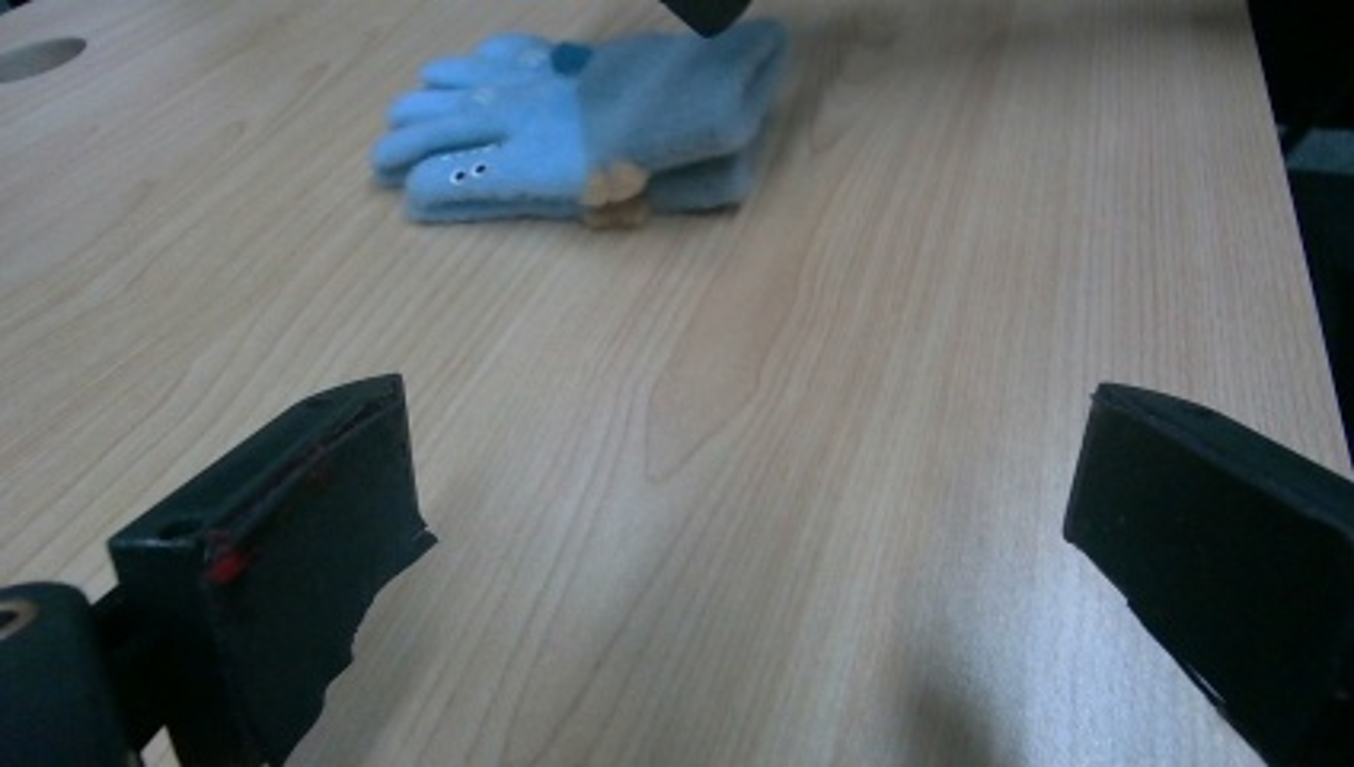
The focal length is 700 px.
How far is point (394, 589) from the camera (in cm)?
13.4
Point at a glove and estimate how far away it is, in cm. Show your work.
Location: (589, 132)
Edges: (376, 141), (769, 116)
Apparent size = sqrt((769 - 376)^2 + (141 - 116)^2) = 394 px
True size ≈ 12.5 cm
Distance = focal length * true size / apparent size = 700 * 12.5 / 394 = 22.2 cm
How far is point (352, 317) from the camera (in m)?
0.188
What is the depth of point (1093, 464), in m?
0.085
